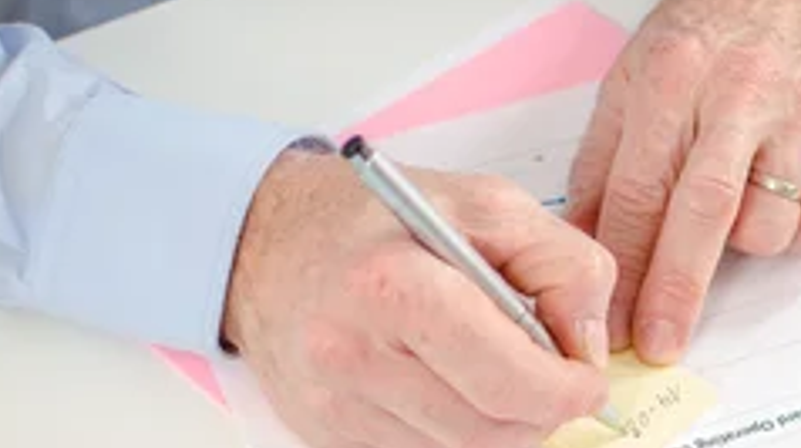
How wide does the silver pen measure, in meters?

Probably around 0.010 m.

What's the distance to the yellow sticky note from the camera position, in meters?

About 0.803 m.

